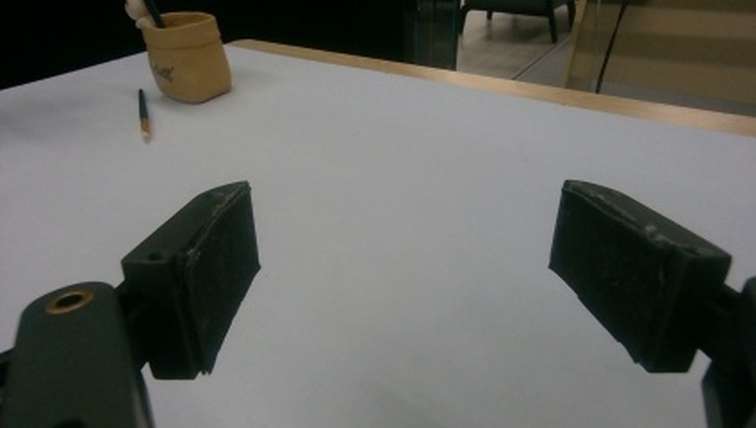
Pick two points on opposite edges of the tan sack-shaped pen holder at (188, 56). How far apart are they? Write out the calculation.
Physical size ≈ 7.8 cm
Edge pixels: (150, 67), (222, 47)
Apparent size = √((222 - 150)² + (67 - 47)²) = 75 px
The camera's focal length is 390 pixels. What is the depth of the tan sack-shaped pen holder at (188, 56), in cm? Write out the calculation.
Depth = focal length × physical size / apparent size = 390 × 7.8 / 75 = 40.6 cm
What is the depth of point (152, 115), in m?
0.401
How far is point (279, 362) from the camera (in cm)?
16.9
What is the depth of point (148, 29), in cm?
37.6
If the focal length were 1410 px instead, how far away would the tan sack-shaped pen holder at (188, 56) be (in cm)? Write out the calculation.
Depth = focal length × physical size / apparent size = 1410 × 7.8 / 75 = 146.6 cm
